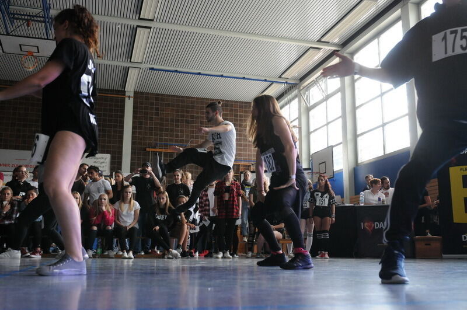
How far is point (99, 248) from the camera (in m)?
7.83
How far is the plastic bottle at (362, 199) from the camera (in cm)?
900.8
